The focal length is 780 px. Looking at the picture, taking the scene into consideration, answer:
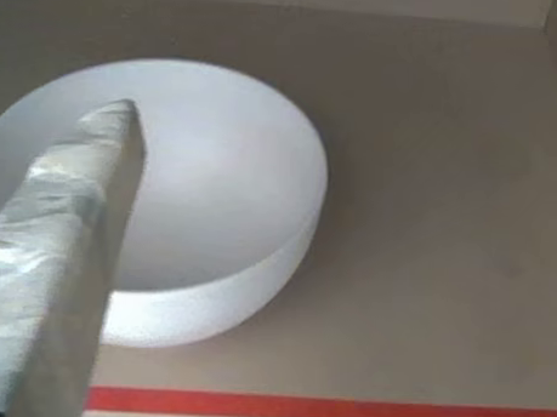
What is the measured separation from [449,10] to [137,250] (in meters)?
0.248

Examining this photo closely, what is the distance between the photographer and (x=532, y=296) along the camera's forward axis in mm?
311

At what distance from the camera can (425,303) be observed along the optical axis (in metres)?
0.307

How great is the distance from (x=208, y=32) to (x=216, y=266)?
17.9cm

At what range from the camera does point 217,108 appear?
0.316 m

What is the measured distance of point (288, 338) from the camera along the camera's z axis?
29.1 cm

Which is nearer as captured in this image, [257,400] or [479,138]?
[257,400]

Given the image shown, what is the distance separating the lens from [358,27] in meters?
0.445

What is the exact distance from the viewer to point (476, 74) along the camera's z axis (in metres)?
0.417

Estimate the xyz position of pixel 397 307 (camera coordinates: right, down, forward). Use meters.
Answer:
(0.046, 0.038, 0.305)

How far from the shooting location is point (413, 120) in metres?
0.387

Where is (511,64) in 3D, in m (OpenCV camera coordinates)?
(0.129, -0.080, 0.426)

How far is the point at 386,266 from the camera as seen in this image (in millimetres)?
319

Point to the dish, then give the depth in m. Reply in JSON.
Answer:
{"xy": [238, 192], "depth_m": 0.313}

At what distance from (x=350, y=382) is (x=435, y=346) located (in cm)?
3.7

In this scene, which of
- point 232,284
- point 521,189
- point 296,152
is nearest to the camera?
point 232,284

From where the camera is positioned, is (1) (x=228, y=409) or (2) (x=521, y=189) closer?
(1) (x=228, y=409)

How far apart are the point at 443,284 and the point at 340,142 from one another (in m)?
0.092
